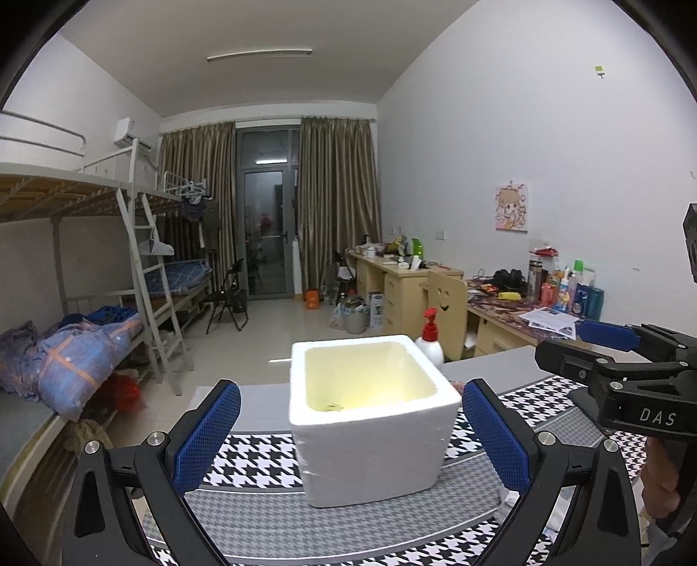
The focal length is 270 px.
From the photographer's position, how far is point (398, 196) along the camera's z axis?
3126 millimetres

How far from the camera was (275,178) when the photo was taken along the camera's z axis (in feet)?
11.696

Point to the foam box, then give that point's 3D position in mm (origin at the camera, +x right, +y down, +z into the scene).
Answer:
[370, 436], at (20, 128, 236)

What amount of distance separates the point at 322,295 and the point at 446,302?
8.707 feet

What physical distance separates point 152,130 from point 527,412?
15.500ft

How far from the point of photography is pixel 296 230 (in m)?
3.771

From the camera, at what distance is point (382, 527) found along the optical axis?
0.237 m

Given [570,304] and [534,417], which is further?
[570,304]

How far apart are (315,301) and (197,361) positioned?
1.773 metres

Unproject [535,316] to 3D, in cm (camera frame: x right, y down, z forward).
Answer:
(78.9, 5.6, 95.1)

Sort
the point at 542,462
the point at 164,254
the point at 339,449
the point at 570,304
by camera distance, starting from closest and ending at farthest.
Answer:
1. the point at 542,462
2. the point at 339,449
3. the point at 570,304
4. the point at 164,254

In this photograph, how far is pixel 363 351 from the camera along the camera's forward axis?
0.389 metres

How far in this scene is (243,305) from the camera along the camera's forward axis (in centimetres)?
320.8

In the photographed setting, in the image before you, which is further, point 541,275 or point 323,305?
point 323,305

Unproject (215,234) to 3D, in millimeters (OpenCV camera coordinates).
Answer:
(-1831, -942, 3237)

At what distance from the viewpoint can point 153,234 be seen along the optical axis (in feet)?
5.107

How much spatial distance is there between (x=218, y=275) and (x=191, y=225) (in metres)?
0.858

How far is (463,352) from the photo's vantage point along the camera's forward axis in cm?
122.3
